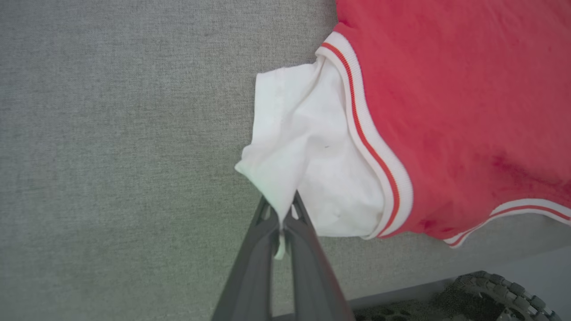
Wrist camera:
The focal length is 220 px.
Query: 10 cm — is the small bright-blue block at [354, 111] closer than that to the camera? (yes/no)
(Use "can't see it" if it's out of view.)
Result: can't see it
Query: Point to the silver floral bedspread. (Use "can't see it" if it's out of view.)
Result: can't see it
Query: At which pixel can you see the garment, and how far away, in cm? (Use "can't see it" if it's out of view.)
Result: [445, 112], 16 cm
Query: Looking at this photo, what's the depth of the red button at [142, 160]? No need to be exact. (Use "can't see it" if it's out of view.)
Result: can't see it
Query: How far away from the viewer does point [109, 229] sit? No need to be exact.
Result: 12 cm.
